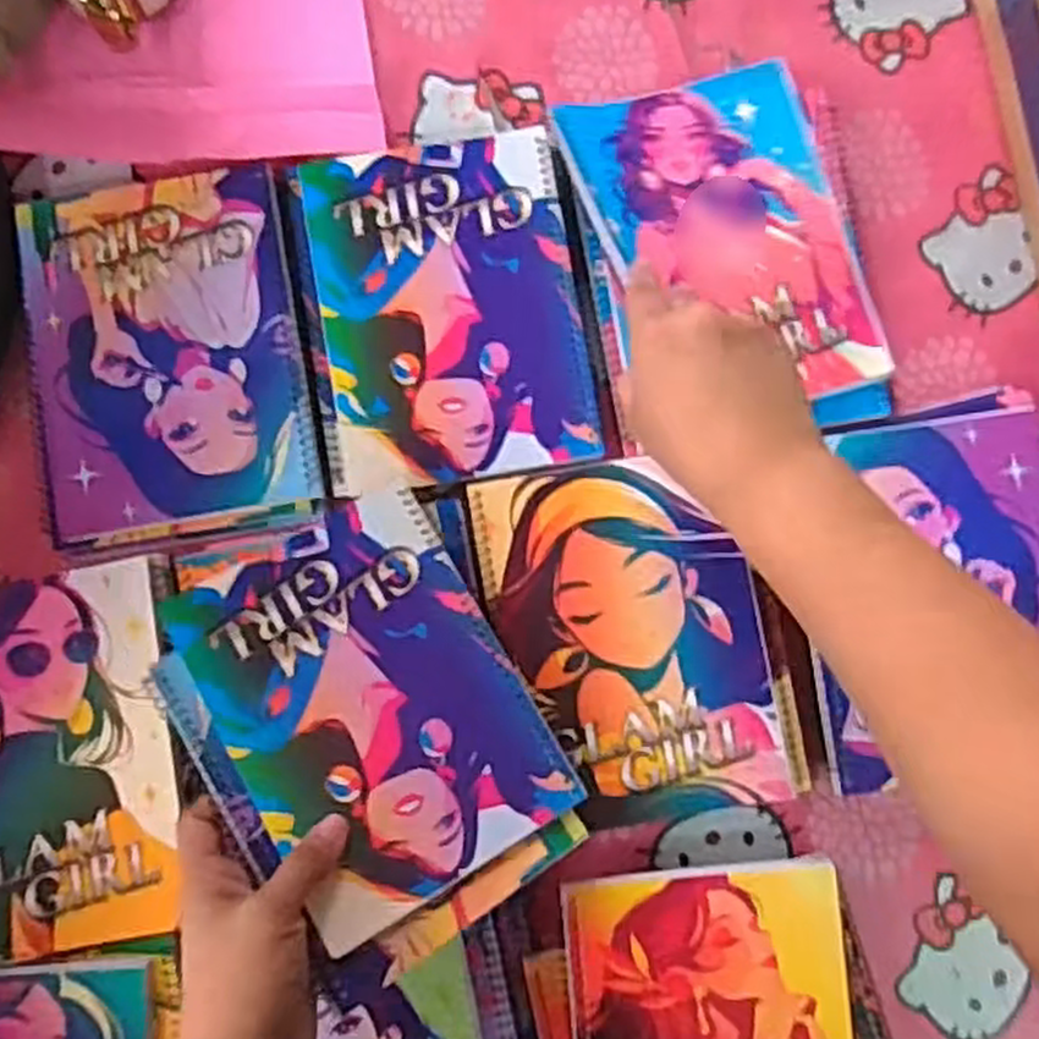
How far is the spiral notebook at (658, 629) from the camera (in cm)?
53.3
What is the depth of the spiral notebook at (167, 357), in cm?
54.9
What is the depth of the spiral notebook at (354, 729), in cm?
49.8
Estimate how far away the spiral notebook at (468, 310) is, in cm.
55.4
